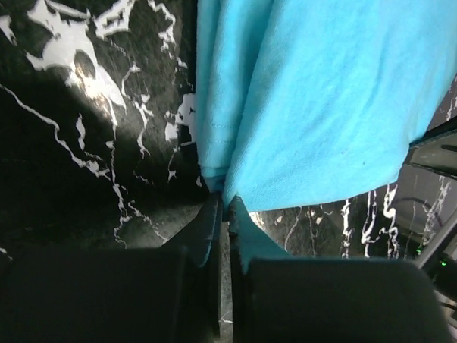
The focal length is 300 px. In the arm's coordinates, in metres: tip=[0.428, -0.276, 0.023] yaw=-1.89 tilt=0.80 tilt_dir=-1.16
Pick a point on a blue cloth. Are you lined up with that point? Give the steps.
Blue cloth: at (323, 73)
Spot straight below the gripper: (216, 195)
Gap right in the picture ~ 0.039 m
Gap up in the picture ~ 0.063 m
Picture right, in the arm's axes = (cos(yaw), sin(yaw)) = (cos(-1.89), sin(-1.89)) = (-0.314, -0.949)
Picture up, in the arm's axes = (-sin(yaw), cos(yaw)) = (0.949, -0.314)
Move = gap right * picture right + gap up * picture up = 0.039 * (-0.314, -0.949) + 0.063 * (0.949, -0.314) = (0.048, -0.057) m
New position = tip + move = (0.428, -0.276) + (0.048, -0.057) = (0.476, -0.333) m
Length of the move = sqrt(0.048**2 + (-0.057)**2) = 0.075 m
Lined up (within 0.02 m)? 0.075 >= 0.02, so no
